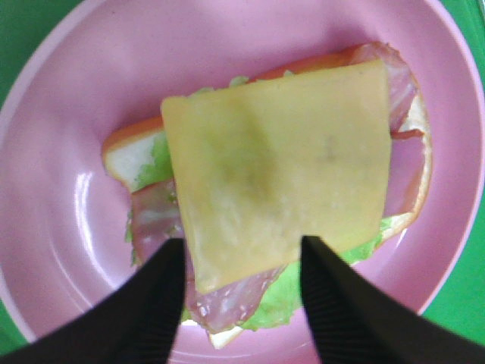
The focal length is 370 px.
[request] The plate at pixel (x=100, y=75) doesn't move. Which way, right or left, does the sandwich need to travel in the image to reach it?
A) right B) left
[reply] B
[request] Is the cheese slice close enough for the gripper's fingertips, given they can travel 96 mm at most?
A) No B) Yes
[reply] B
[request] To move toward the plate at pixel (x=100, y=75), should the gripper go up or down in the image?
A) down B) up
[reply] B
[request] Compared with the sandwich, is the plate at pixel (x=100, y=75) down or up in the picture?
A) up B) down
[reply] A
